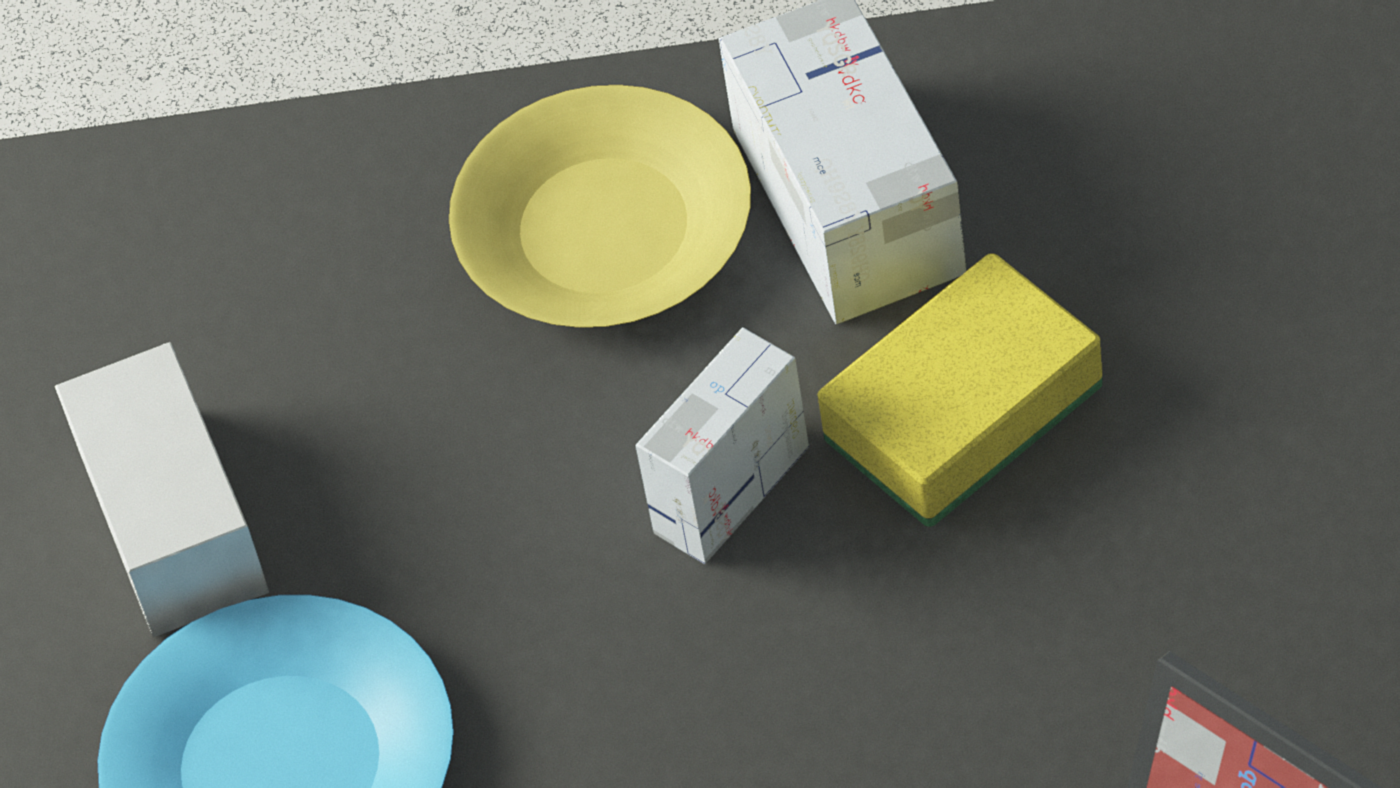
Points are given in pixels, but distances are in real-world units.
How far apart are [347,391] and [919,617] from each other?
307 millimetres

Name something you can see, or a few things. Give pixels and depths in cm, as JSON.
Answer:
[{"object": "sponge", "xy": [960, 389], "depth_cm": 218.8}, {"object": "box", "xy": [844, 157], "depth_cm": 222.8}]

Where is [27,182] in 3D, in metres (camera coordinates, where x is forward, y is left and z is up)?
(2.368, 0.335, 0.105)

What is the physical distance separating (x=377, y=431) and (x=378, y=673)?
143 millimetres

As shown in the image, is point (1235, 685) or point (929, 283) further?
point (929, 283)

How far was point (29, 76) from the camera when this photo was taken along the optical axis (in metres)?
3.40

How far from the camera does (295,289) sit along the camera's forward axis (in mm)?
2311

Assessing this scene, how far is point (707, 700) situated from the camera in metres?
2.15

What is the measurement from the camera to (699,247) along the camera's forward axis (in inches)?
90.01

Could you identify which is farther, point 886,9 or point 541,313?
point 886,9

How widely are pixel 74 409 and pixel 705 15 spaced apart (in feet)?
4.01

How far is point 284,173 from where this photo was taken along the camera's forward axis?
7.721ft

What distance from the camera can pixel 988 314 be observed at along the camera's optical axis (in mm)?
2211

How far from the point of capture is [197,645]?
7.152 feet

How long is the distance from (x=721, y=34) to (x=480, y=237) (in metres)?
1.08

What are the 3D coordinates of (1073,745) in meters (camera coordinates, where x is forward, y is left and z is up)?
(2.117, -0.166, -0.156)

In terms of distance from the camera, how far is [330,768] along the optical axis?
214.7 centimetres

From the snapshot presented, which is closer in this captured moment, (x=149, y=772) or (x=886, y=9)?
(x=149, y=772)
